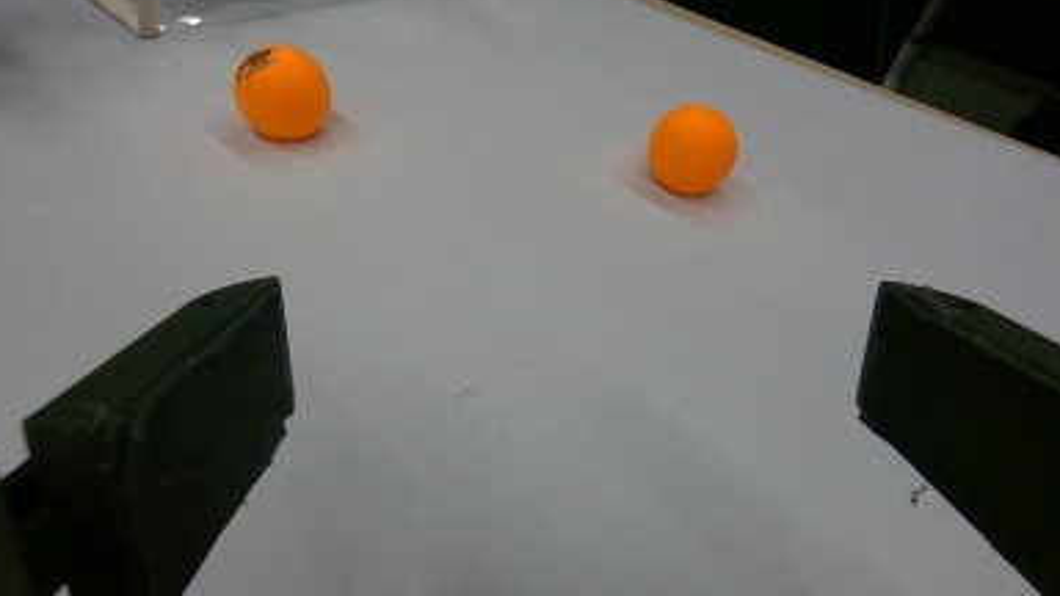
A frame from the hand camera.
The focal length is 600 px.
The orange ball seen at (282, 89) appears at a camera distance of 25 centimetres.
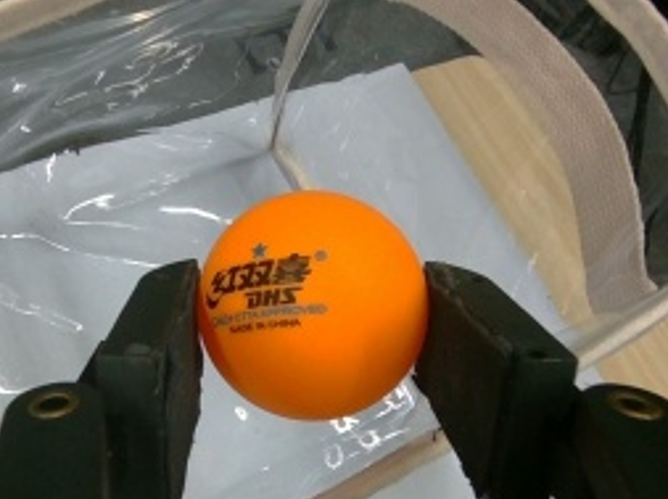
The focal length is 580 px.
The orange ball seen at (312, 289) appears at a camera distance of 7 centimetres.
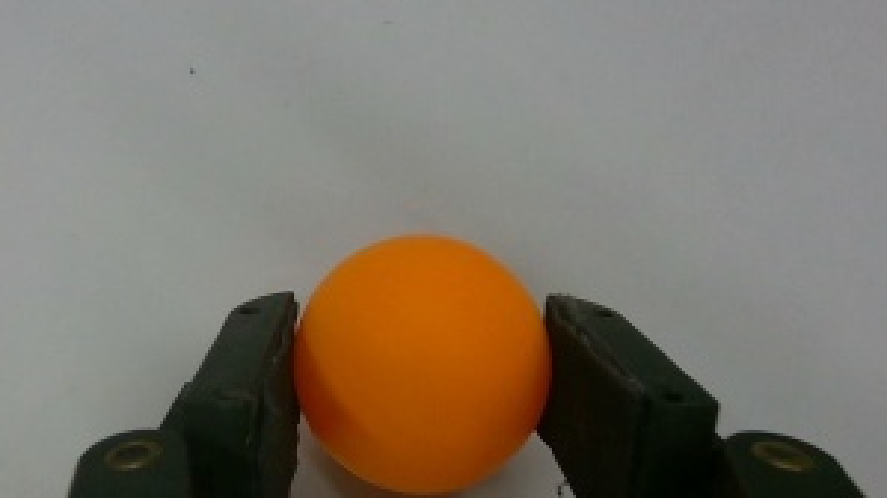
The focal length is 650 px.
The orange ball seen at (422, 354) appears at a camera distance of 8 centimetres.
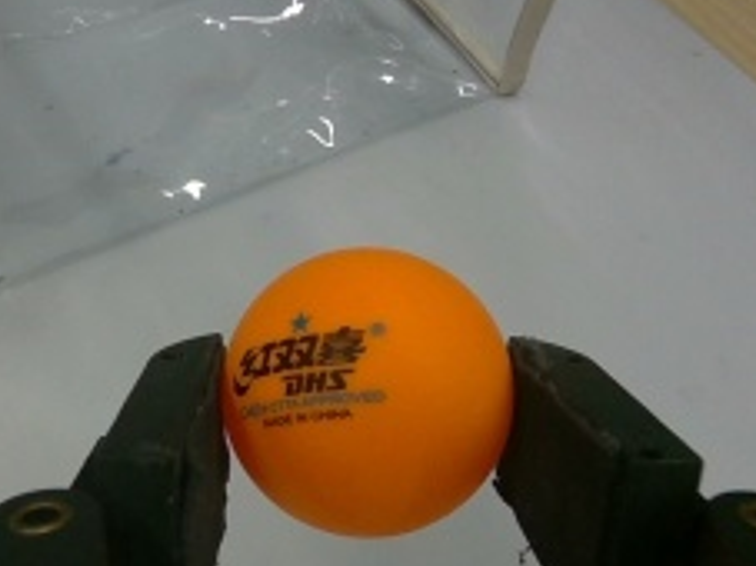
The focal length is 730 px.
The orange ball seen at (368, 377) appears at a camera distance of 7 centimetres.
